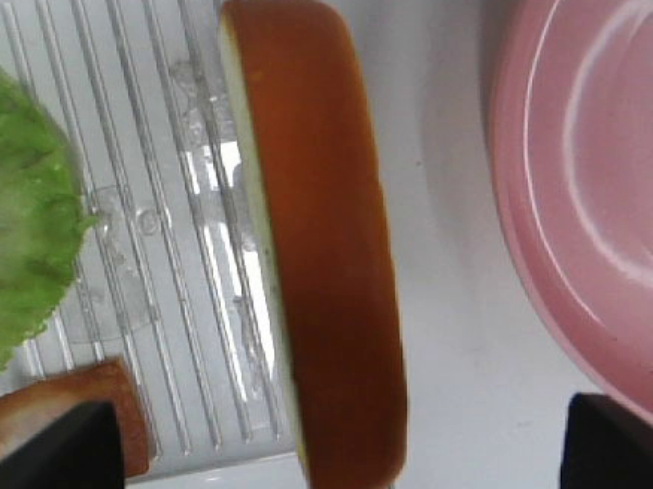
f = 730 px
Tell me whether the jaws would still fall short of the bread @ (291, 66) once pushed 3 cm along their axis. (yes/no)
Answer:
no
